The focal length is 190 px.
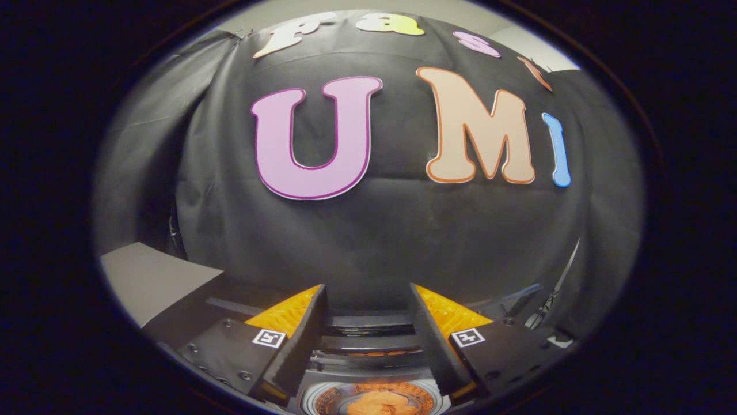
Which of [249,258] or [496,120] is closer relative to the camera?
[496,120]

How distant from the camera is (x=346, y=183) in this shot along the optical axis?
0.35m

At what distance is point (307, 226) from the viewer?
38.9 cm

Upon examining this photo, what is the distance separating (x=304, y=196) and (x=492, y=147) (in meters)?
0.41

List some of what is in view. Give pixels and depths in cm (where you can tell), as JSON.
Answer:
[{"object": "pale rod", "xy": [555, 294]}, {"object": "black cloth wall", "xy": [368, 230], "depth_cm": 37.9}, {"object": "washing machine", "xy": [314, 399]}]

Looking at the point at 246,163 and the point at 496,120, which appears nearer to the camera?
the point at 496,120

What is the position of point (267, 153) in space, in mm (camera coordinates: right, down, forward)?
(-234, -157, 350)

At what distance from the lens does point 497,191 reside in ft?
1.15

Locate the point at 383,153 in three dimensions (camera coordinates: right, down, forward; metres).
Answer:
(0.019, -0.128, 0.328)

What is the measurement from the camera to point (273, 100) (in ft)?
1.01

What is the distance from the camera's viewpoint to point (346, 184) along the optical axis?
1.146ft

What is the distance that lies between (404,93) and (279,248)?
1.560ft

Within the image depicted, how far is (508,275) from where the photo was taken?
407 millimetres

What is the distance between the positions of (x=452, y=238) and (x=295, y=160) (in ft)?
1.25

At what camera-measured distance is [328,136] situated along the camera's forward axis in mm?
331

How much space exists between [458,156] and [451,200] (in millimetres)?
101

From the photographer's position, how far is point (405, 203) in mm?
357

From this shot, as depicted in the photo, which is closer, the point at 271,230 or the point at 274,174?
the point at 274,174
